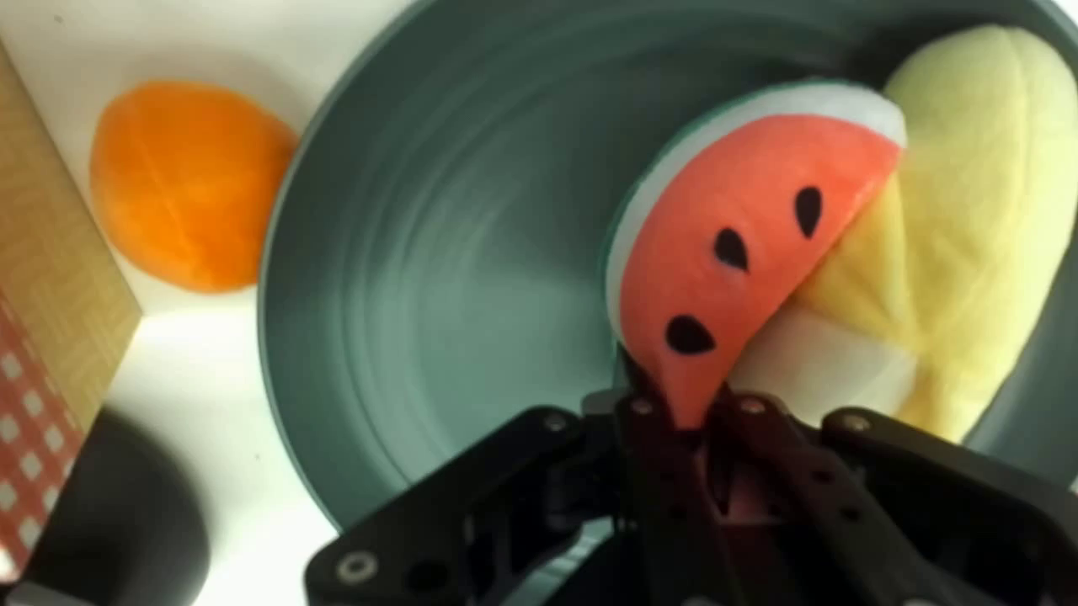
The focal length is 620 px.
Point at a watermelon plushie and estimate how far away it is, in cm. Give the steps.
Location: (742, 223)
Opposite edges: (630, 355), (838, 84)
Span in pixels = √((838 − 630)² + (355 − 84)²) = 342 px
Real span ≈ 7.8 cm
Depth = focal length × real span ÷ span in pixels = 620 × 7.8 ÷ 342 = 14.1 cm
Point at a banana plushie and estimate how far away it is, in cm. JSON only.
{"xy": [984, 194], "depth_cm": 14.5}
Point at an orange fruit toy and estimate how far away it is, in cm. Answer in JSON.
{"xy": [190, 184], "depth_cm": 15.6}
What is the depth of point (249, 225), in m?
0.17
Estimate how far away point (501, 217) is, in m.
0.19
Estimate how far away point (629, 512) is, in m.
0.09
